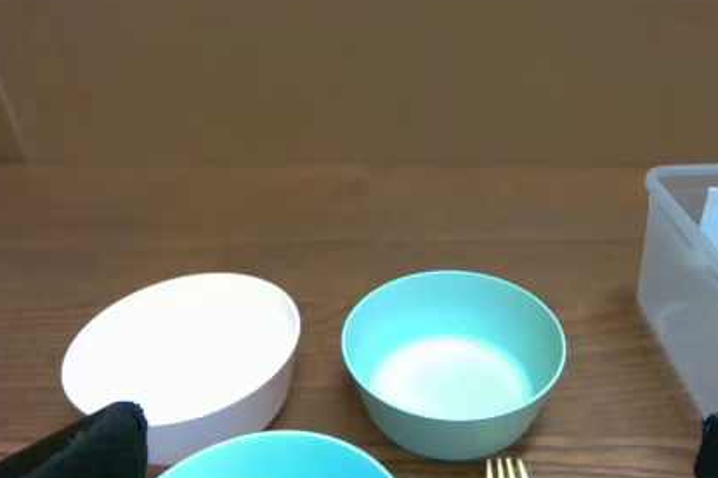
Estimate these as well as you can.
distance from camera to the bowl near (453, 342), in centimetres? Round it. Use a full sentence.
Measured from the camera, the bowl near (453, 342) is 36 centimetres away.
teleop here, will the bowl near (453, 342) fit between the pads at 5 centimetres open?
No.
